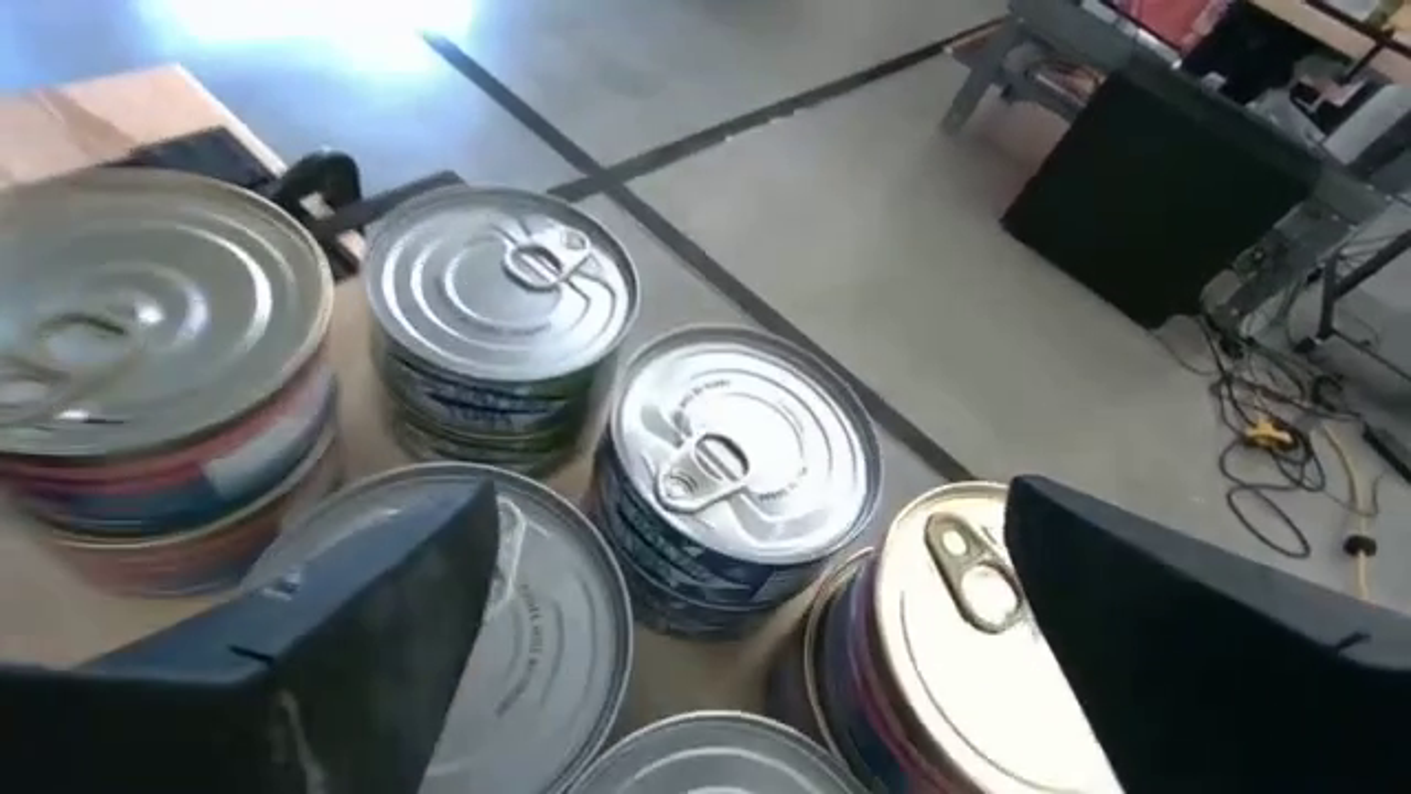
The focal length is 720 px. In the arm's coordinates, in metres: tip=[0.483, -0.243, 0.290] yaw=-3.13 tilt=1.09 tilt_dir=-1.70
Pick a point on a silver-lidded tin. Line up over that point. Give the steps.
Silver-lidded tin: pixel (501, 276)
Going straight down, the gripper lands at: (663, 698)
Gap right in the picture ≈ -0.062 m
Gap up in the picture ≈ 0.130 m
Picture right, in the arm's axes = (cos(yaw), sin(yaw)) = (cos(-3.13), sin(-3.13)) = (-1.000, -0.012)
Picture up, in the arm's axes = (-sin(yaw), cos(yaw)) = (0.012, -1.000)
Move = gap right · picture right + gap up · picture up = -0.062 · (-1.000, -0.012) + 0.130 · (0.012, -1.000) = (0.064, -0.129) m
New position = tip + move = (0.483, -0.243) + (0.064, -0.129) = (0.547, -0.372) m
Length of the move = √(0.064² + (-0.129)²) = 0.144 m
Lined up already (within 0.02 m)? 0.144 ≥ 0.02, so no
